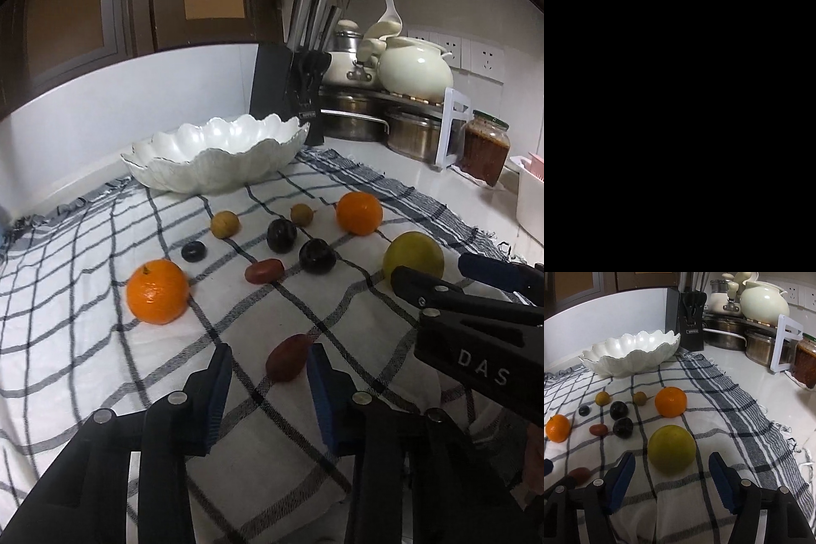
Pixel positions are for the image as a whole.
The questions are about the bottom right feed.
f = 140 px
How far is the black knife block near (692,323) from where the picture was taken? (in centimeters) 38.6 cm.
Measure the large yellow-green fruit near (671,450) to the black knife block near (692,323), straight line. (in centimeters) 40.2 cm.
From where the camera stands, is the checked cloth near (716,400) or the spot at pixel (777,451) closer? The spot at pixel (777,451).
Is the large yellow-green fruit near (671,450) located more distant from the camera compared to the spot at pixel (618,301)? No.
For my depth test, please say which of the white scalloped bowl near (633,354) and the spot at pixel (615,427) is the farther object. The white scalloped bowl near (633,354).
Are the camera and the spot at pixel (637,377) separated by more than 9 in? Yes.
